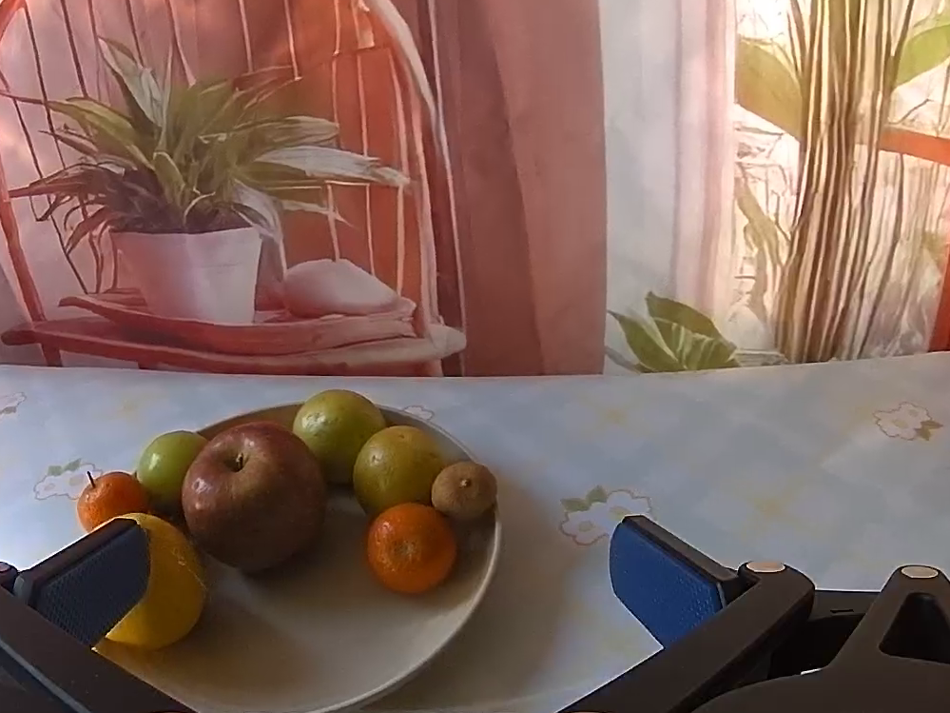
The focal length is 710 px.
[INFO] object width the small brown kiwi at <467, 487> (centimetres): 2.7
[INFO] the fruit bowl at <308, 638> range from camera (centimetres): 28.0
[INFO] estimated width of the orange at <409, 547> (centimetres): 3.7
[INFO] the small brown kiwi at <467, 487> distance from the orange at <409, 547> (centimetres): 3.5
